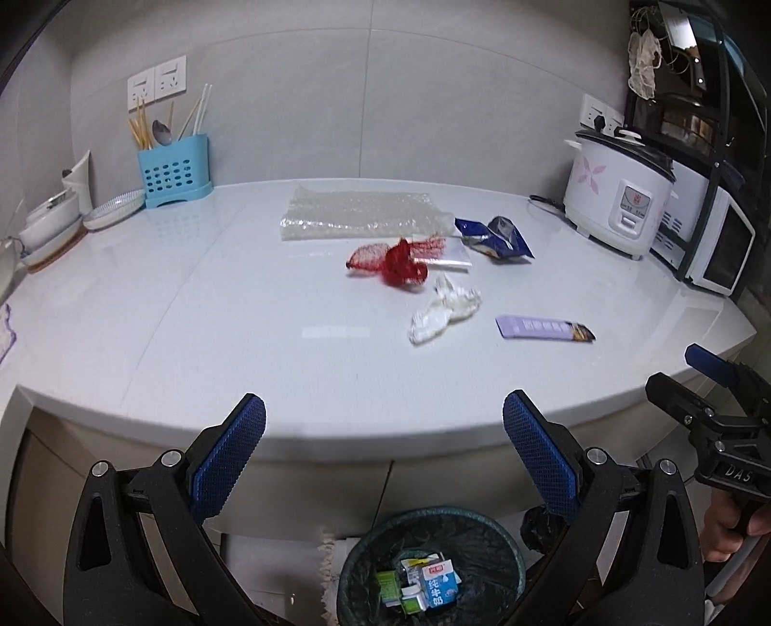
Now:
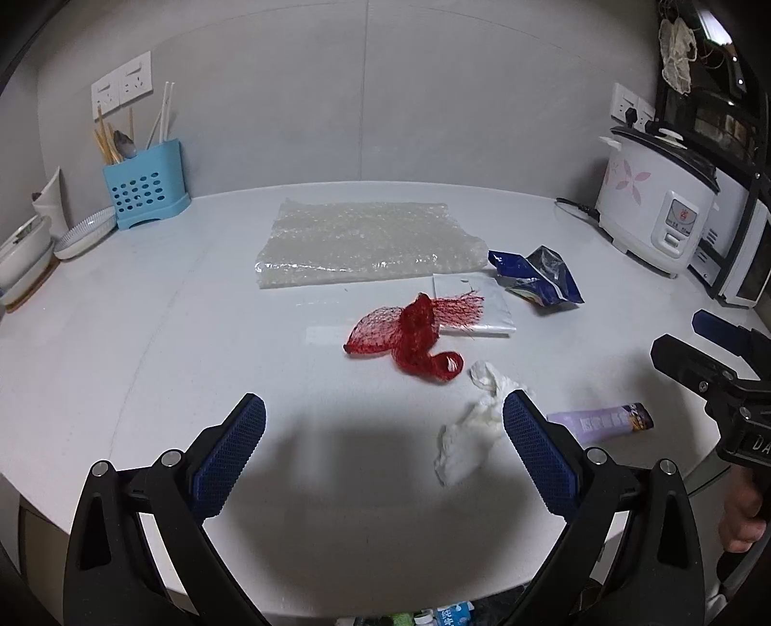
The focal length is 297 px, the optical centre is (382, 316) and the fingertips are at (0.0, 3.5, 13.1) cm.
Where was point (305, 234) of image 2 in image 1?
[316, 208]
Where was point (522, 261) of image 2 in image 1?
[481, 226]
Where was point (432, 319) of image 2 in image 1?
[409, 253]
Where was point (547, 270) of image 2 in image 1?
[501, 233]
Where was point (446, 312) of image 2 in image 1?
[419, 249]
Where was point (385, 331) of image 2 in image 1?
[375, 258]
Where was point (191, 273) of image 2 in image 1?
[223, 233]
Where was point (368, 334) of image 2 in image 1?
[363, 257]
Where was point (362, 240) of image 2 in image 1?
[360, 213]
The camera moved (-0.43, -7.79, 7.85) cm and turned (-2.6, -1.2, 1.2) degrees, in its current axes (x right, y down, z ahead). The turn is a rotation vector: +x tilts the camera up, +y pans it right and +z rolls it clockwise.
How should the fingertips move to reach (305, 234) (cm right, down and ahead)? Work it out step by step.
In image 1: (316, 208)
Lens distortion: too large to triangulate
Depth by eye ~ 30.0 cm
Right of the camera ~ -8.2 cm
Down from the camera ~ -8.8 cm
Offset = (right, down, depth) - fingertips = (-8.2, -8.8, 30.0) - (0.0, 3.5, 13.1) = (-8.2, -12.3, 16.9) cm
Would the fingertips close on that exact spot? no
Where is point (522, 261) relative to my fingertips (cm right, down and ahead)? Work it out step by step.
In image 1: (481, 226)
Lens distortion: too large to triangulate
Depth by eye ~ 24.9 cm
Right of the camera ~ 12.9 cm
Down from the camera ~ -5.1 cm
Offset = (right, down, depth) - fingertips = (12.9, -5.1, 24.9) - (0.0, 3.5, 13.1) = (12.9, -8.6, 11.8) cm
Would the fingertips close on that exact spot? no
